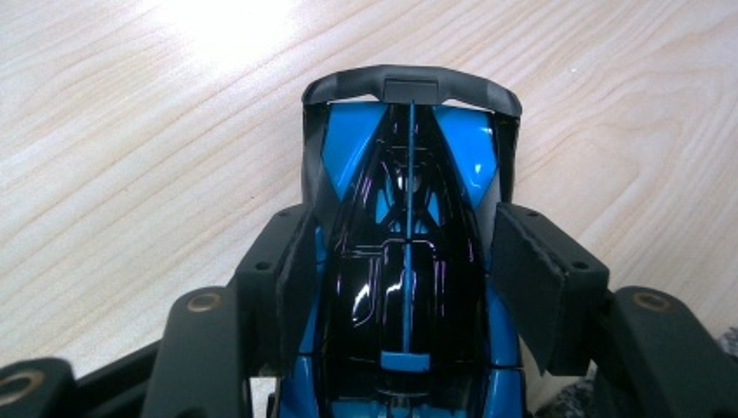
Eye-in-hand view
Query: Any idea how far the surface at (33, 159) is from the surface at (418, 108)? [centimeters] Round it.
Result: 15 cm
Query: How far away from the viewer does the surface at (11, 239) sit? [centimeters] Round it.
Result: 13 cm
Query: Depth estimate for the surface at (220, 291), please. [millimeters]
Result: 68 mm
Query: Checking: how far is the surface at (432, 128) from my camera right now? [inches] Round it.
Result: 4 in
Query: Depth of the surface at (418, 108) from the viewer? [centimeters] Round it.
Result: 10 cm
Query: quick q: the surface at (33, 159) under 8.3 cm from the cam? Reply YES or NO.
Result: NO
